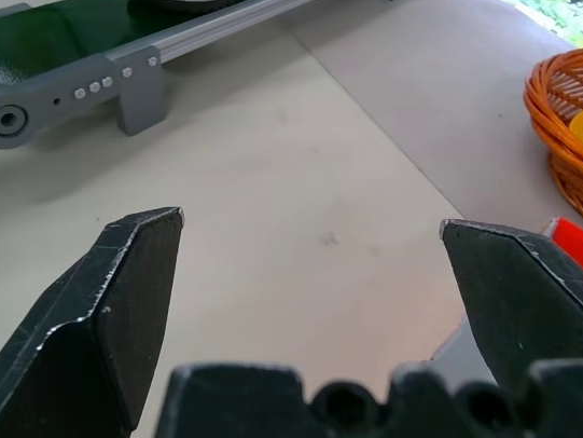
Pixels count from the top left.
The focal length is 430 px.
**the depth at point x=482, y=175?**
The depth is 35.4 centimeters.

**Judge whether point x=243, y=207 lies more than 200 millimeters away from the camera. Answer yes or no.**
Yes

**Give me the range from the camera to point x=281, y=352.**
It's 23.1 centimeters away.

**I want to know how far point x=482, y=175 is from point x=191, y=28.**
About 26.1 centimeters, straight-line.

